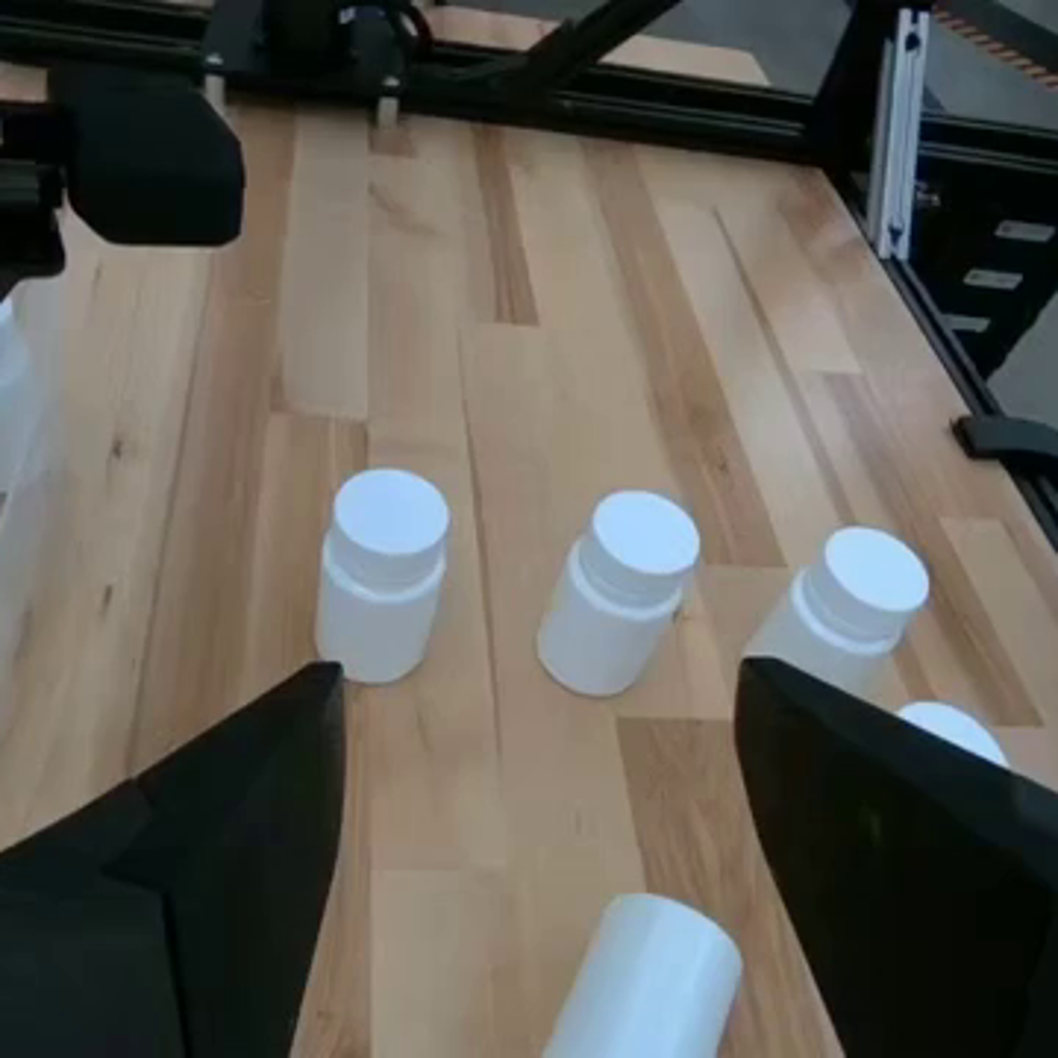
Q1. Checking: how far is the bottle located at (630, 559) from my camera right now? Give it in inches. Leave out the unit.
A1. 11.7

Q2. What's the bottle located at (630, 559)'s width? Give it in inches. Leave out the unit.
A2. 1.5

